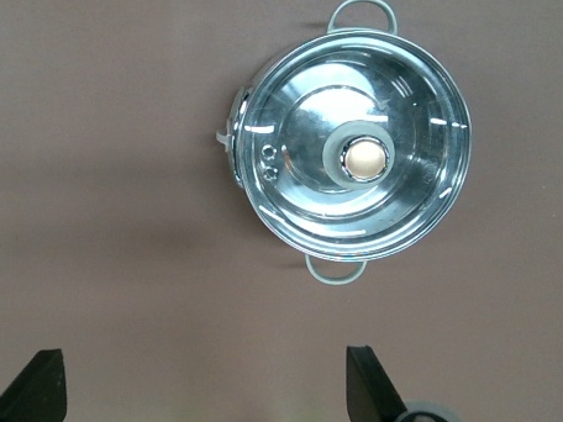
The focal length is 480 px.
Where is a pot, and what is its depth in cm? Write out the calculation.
Location: (346, 140)
Edges: (261, 220), (444, 69)
Size in the image = √((444 - 261)² + (220 - 69)²) = 237 px
Real size ≈ 24.4 cm
Depth = focal length · real size / size in the image = 480 · 24.4 / 237 = 49.4 cm
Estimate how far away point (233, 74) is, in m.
0.610
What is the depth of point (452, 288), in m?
0.661
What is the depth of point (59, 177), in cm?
64.0
